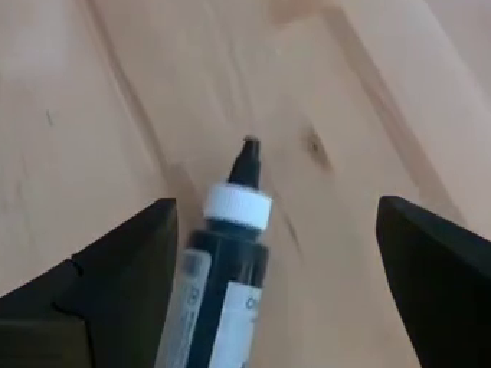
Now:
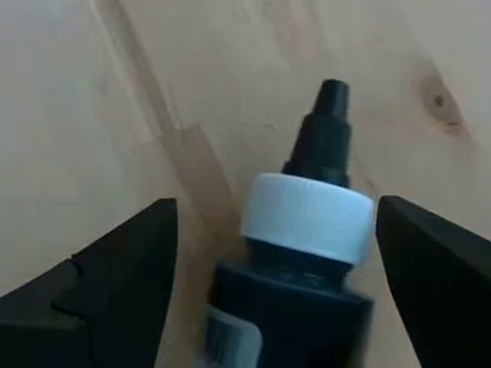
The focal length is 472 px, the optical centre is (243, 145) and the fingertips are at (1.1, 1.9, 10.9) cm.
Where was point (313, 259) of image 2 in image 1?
[241, 227]
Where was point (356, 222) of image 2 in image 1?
[264, 209]
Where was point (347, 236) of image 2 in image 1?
[260, 216]
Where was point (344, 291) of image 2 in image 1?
[256, 242]
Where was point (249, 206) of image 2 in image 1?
[208, 200]
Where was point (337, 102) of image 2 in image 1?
[253, 151]
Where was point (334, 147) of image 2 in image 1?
[252, 173]
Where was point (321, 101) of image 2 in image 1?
[245, 148]
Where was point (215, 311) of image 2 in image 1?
[191, 252]
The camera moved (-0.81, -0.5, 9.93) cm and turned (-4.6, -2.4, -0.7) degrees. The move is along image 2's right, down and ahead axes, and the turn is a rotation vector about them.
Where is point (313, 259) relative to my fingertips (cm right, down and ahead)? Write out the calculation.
Match in image 1: (241, 227)
Lens distortion: small
Corrected for the turn = (241, 227) rotated by (4.6, 2.4, 0.7) degrees = (260, 189)
Shift in y = 189 - 259 = -70 px
Pixels from centre = 189 - 145 = 44 px
Depth = (focal length * move down - pixels from centre * move ahead) / shift = (472 * (-0.5) - 44 * 9.93) / (-70) = (-236 - 436.92) / (-70) = -672.92 / (-70) = 9.6 cm
Right of the camera = (x - centre x) * depth / focal length = (313 - 243) * 9.6 / 472 = 1.4 cm
Down from the camera = (y - centre y) * depth / focal length = (259 - 145) * 9.6 / 472 = 2.3 cm
Offset = (right, down, depth) - fingertips = (1.4, 2.3, 9.6) - (1.1, 1.9, 10.9) = (0.3, 0.4, -1.3) cm
Between the fingers? yes
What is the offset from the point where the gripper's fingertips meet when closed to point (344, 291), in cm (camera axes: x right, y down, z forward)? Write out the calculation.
Match in image 1: (256, 242)
Lens distortion: small
Corrected for the turn = (256, 242) rotated by (4.6, 2.4, 0.7) degrees = (275, 203)
Shift in y = 203 - 291 = -88 px
Pixels from centre = 203 - 145 = 58 px
Depth = (focal length * move down - pixels from centre * move ahead) / shift = (472 * (-0.5) - 58 * 9.93) / (-88) = (-236 - 575.94) / (-88) = -811.94 / (-88) = 9.2 cm
Right of the camera = (x - centre x) * depth / focal length = (344 - 243) * 9.2 / 472 = 2.0 cm
Down from the camera = (y - centre y) * depth / focal length = (291 - 145) * 9.2 / 472 = 2.8 cm
Offset = (right, down, depth) - fingertips = (2.0, 2.8, 9.2) - (1.1, 1.9, 10.9) = (0.9, 0.9, -1.7) cm
Between the fingers? yes
